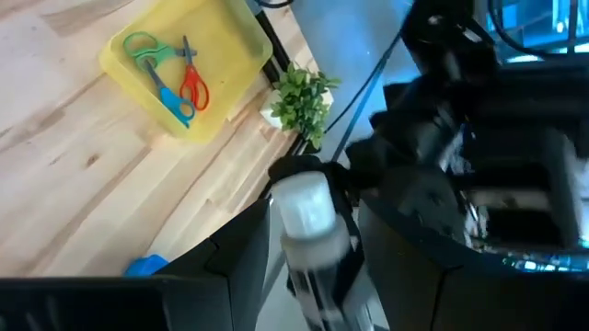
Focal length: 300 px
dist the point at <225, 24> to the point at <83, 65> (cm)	27.2
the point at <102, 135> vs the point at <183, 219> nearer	point at <102, 135>
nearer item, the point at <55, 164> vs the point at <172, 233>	point at <55, 164>
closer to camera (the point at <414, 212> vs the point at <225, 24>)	point at <414, 212>
